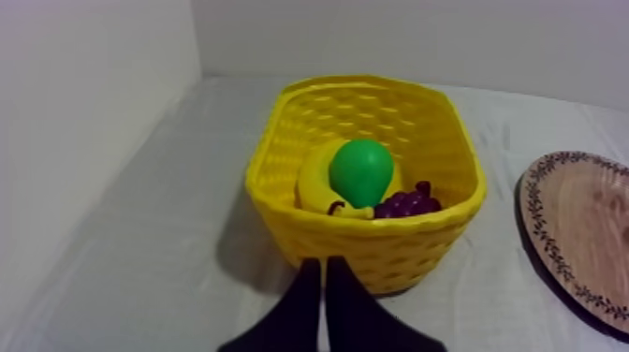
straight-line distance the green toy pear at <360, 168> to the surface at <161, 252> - 22.1 cm.
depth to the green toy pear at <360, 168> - 35.4 cm.
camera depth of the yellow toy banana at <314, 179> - 38.0 cm.
